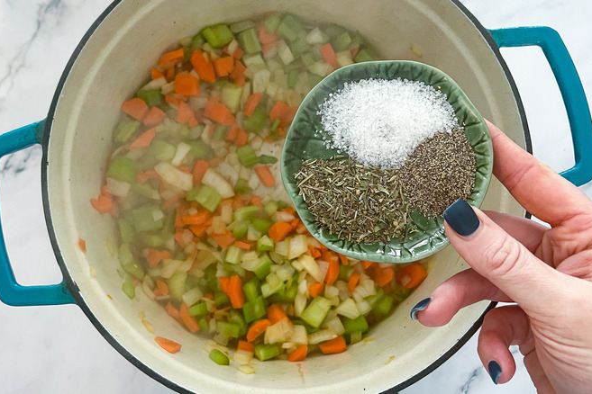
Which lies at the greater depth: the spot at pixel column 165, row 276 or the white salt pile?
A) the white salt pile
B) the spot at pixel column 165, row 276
B
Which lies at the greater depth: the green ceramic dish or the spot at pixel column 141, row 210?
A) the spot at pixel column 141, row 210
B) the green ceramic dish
A
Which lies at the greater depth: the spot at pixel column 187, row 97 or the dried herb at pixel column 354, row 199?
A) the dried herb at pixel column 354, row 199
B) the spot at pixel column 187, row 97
B
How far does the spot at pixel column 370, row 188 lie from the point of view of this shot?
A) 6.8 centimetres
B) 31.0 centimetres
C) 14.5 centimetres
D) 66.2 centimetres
B
